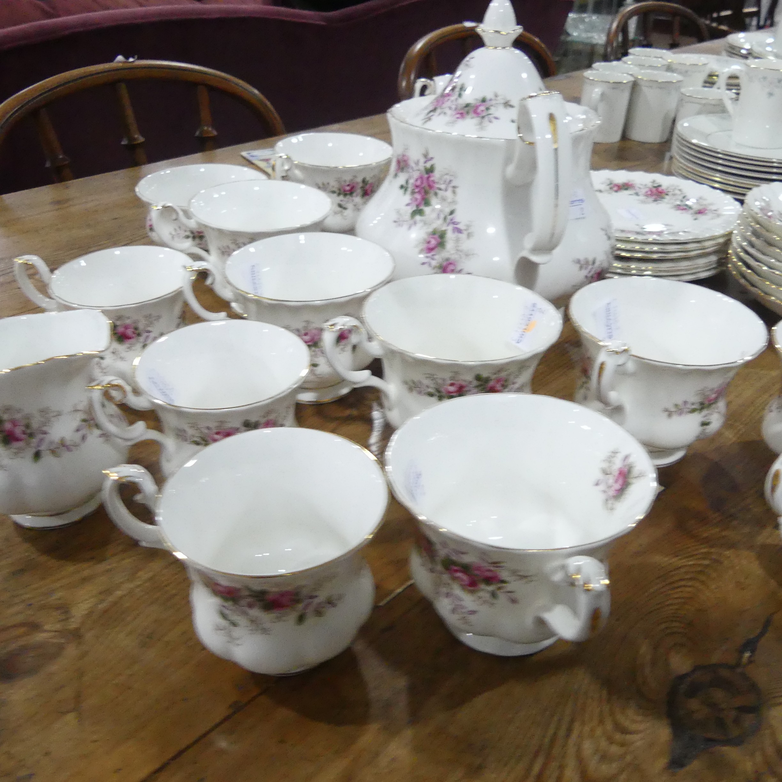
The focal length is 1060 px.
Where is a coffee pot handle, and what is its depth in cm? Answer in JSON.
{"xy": [543, 171], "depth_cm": 56.9}
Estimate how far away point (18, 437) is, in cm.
52.2
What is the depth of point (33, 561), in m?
0.52
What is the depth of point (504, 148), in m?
0.61
